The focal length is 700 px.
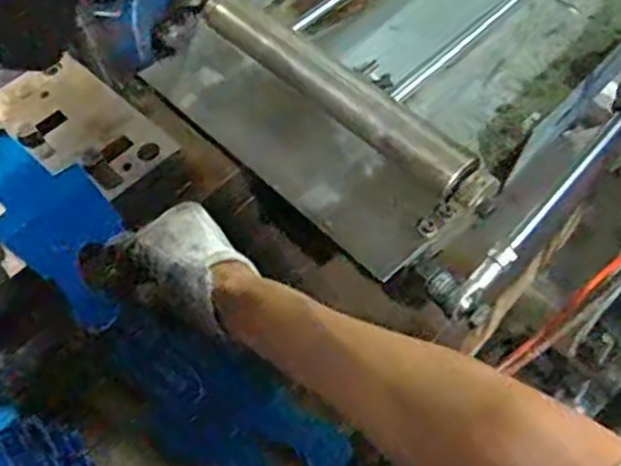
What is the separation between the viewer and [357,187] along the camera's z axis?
516 mm

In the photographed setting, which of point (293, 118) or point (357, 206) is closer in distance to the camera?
point (357, 206)

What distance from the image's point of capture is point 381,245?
494mm

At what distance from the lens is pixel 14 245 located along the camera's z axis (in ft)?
1.571

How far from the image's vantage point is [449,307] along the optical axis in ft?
1.580

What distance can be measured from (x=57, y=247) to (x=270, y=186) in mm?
154

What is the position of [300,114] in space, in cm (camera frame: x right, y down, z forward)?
(-0.8, -10.0, 56.5)

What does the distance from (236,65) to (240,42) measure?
0.034 metres

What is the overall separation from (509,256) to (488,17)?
0.277 m

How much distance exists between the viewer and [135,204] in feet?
1.616

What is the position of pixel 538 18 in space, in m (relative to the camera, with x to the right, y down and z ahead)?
(0.215, -0.203, 0.632)

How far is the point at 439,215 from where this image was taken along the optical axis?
1.650 feet

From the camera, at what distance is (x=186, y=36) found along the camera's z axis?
615 millimetres

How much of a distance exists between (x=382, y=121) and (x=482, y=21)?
0.578 ft

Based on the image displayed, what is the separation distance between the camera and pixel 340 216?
1.650ft

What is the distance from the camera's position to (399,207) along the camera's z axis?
1.668ft

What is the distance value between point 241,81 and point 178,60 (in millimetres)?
58

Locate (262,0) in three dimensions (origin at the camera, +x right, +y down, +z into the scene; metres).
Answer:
(-0.047, -0.232, 0.671)

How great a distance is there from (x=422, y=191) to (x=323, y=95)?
0.128m
